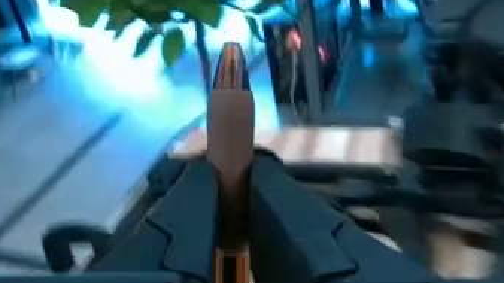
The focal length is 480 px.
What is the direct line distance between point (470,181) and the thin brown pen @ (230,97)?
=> 0.29 metres
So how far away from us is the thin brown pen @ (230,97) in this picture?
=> 0.10 metres
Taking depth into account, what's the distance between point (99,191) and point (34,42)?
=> 2.43 metres
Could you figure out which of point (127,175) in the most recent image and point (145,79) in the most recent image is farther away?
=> point (145,79) in the most recent image
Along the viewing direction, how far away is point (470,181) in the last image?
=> 0.34 metres
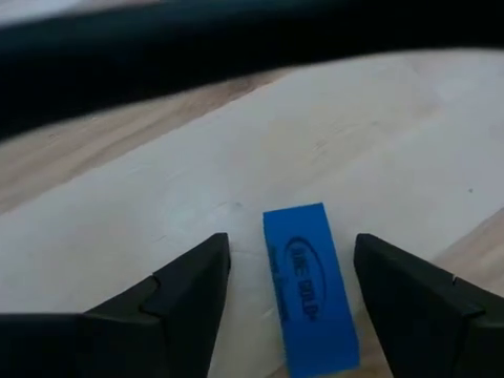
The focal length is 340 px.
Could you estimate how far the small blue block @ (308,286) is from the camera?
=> 0.09 metres
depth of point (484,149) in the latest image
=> 0.11 metres
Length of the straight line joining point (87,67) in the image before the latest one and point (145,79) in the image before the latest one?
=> 0.74 metres
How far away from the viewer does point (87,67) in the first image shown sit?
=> 3.80 metres
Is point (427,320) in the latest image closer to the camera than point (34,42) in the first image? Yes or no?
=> yes
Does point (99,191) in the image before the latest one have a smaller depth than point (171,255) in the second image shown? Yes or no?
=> no
